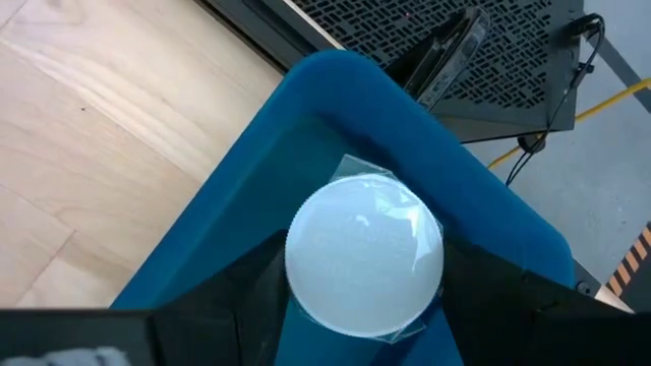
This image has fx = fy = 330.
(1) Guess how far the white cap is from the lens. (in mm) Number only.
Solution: 92
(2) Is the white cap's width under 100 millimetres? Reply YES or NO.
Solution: YES
